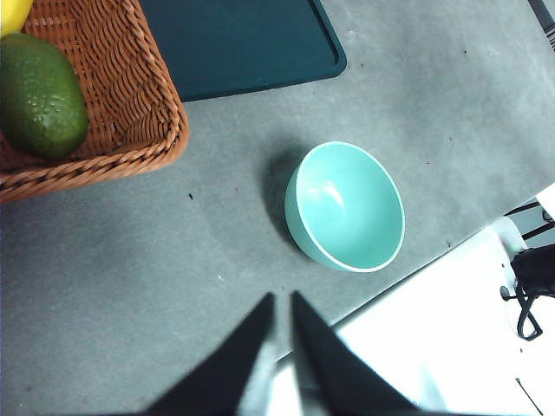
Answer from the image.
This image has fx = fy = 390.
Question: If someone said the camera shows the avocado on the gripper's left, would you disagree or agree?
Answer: agree

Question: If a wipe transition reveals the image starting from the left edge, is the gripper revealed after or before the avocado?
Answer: after

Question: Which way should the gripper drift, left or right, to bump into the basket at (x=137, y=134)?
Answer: left

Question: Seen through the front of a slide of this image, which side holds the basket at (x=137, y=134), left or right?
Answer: left

